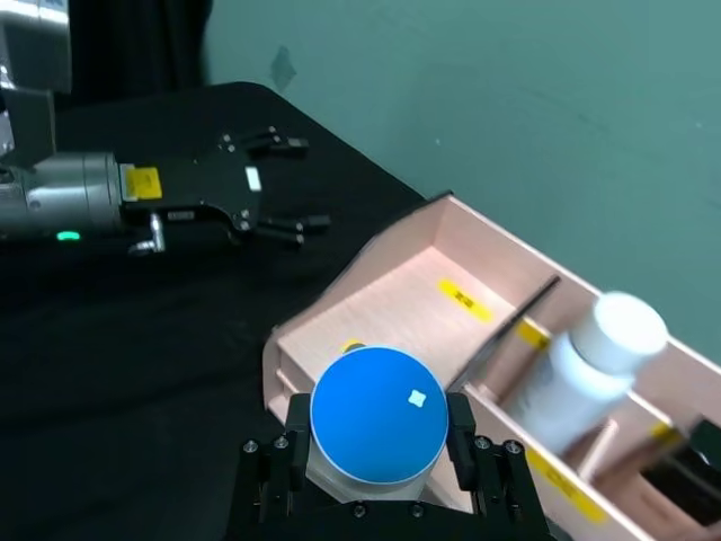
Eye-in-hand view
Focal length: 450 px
Q1. I need to know which is nearer the camera, point (49, 205) or point (132, 391).
A1. point (49, 205)

Q2. I need to know which is nearer the camera, point (477, 147) or point (482, 451).
A2. point (482, 451)

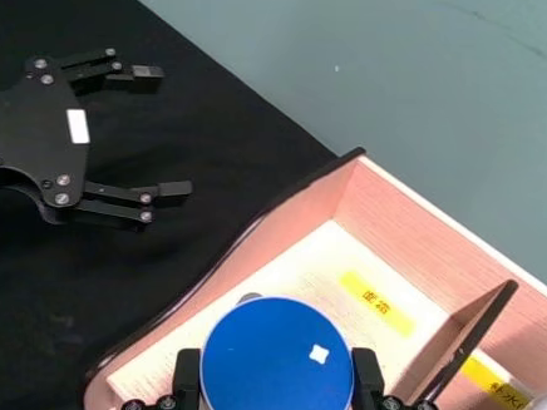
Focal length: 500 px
Q3. I need to know which is nearer the camera, point (72, 207) or the jar @ (274, 376).
A3. the jar @ (274, 376)

Q4. I need to know which is nearer the camera, point (149, 97) or point (23, 237).
A4. point (23, 237)

